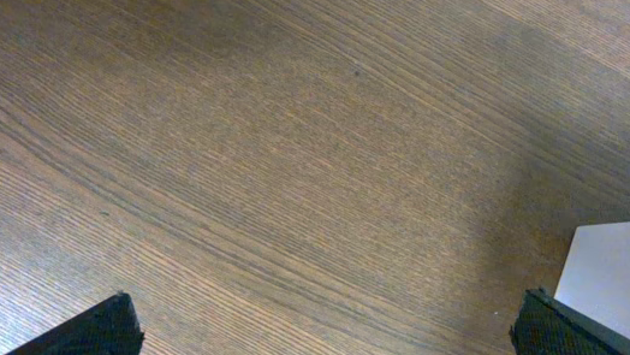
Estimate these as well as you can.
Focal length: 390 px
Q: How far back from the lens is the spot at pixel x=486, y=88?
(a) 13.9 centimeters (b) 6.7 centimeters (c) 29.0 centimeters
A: c
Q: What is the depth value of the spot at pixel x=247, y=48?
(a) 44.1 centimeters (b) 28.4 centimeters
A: b
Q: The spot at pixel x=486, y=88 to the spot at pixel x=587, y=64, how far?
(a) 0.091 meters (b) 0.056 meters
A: a
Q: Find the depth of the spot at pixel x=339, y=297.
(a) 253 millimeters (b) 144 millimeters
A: a
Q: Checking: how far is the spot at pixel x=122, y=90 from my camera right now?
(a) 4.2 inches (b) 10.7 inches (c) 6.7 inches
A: b
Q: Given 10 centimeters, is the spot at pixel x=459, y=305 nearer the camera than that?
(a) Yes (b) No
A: b
